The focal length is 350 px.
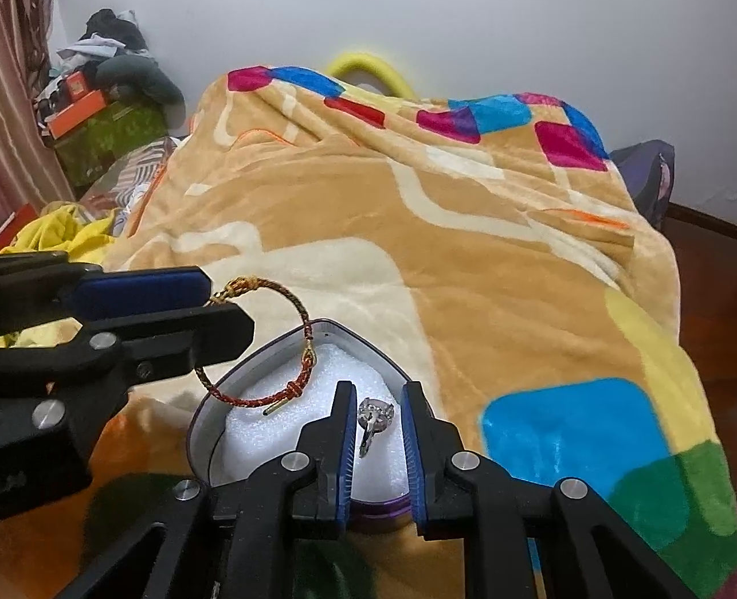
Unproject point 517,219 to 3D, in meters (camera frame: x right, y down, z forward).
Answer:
(0.122, -0.066, 0.269)

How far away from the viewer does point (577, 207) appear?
384 mm

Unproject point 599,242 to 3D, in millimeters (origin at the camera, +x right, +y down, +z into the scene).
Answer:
(237, -60, 305)

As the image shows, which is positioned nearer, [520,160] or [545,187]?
[545,187]

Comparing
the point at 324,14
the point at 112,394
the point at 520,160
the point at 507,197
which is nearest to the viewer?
the point at 112,394

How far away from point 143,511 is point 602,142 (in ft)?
2.338

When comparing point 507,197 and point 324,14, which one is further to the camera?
point 324,14

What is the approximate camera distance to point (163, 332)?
0.279ft

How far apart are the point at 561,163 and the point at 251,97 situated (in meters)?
0.512

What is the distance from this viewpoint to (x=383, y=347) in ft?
0.628

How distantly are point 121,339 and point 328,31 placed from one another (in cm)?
139.1

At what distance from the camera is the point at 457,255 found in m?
0.233

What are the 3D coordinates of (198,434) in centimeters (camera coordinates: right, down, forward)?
(-6.9, 5.5, 12.5)

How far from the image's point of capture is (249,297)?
22.9 cm

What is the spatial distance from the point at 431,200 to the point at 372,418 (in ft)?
0.608

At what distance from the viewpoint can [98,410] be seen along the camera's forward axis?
0.055 meters

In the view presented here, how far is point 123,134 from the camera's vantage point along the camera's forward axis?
118.2 cm

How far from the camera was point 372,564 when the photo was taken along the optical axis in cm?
10.6

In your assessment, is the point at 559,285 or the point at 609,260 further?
the point at 609,260

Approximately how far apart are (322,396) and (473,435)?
0.072 metres

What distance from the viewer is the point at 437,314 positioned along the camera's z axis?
0.202m

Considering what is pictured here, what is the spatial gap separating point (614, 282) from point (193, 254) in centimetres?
35.6

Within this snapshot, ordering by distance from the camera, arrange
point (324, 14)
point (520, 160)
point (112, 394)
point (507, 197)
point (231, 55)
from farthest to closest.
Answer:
point (231, 55) > point (324, 14) > point (520, 160) > point (507, 197) > point (112, 394)
